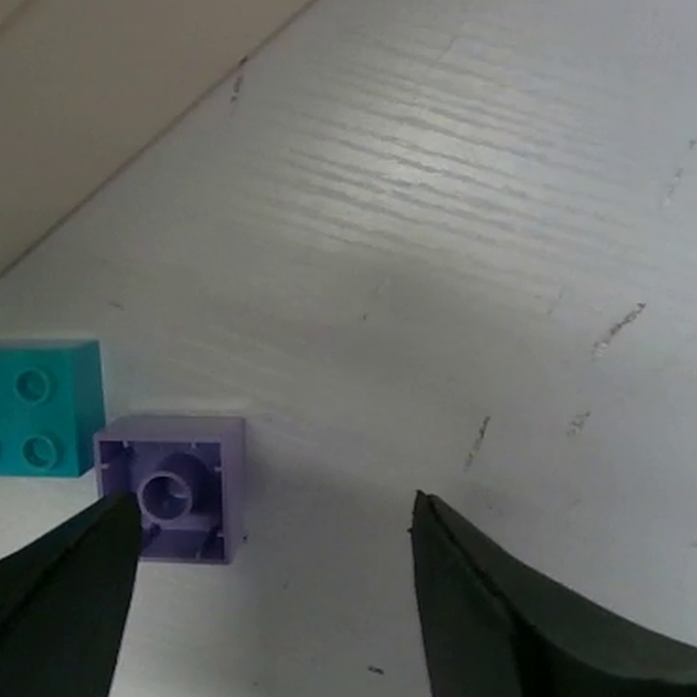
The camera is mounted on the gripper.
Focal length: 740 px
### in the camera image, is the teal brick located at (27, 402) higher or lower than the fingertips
The teal brick located at (27, 402) is higher in the camera image.

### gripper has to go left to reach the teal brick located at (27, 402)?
yes

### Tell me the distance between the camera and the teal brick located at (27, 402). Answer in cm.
Maybe 17.1 centimetres.

